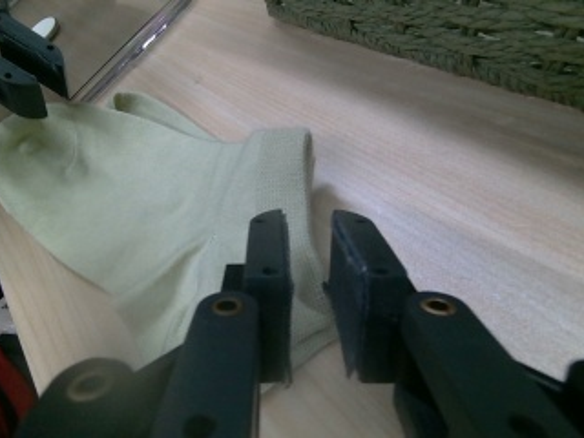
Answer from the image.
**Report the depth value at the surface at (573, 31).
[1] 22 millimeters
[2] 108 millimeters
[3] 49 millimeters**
2

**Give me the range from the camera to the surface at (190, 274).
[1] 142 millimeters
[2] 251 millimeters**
1

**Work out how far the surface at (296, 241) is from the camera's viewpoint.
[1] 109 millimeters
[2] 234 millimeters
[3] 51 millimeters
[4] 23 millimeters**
1

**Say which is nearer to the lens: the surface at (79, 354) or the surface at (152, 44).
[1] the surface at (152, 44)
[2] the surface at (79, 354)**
2

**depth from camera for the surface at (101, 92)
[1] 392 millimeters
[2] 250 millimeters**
2

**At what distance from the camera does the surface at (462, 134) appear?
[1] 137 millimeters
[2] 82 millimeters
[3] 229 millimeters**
1

